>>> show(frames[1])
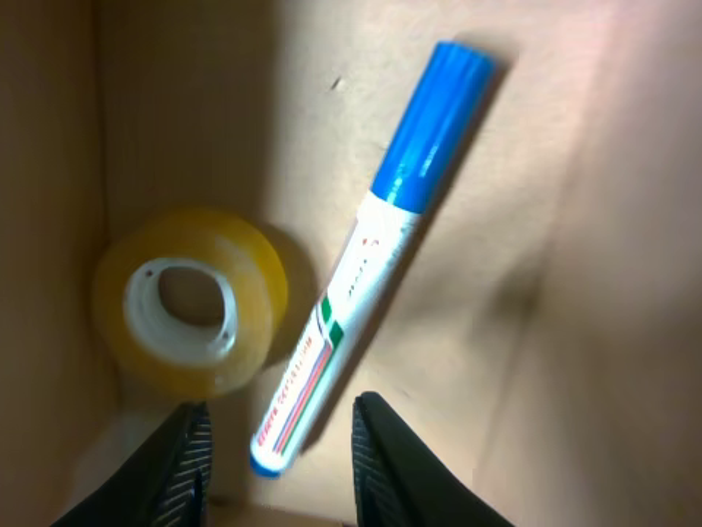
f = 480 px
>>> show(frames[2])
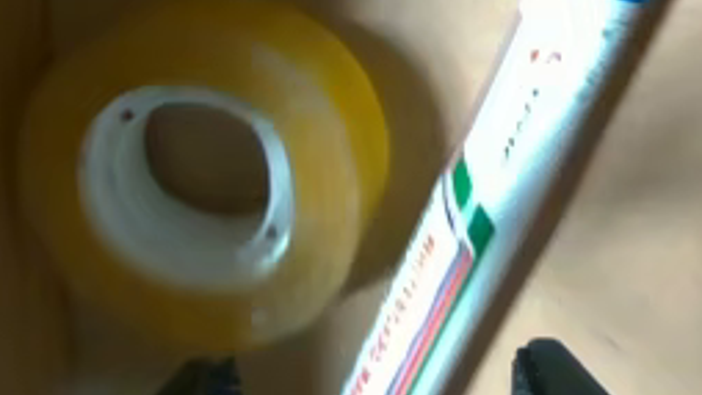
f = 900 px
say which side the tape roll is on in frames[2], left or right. left
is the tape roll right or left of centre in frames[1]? left
